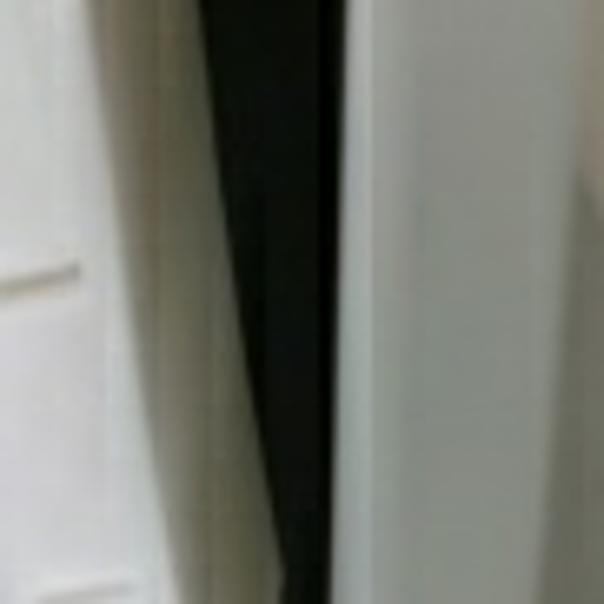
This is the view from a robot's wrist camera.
| depth of point 282,394 | 13.5 centimetres |
| depth of point 315,388 | 13.4 centimetres |
| depth of point 122,368 | 10.6 centimetres |
| depth of point 109,448 | 10.8 centimetres |
| depth of point 341,109 | 12.7 centimetres |
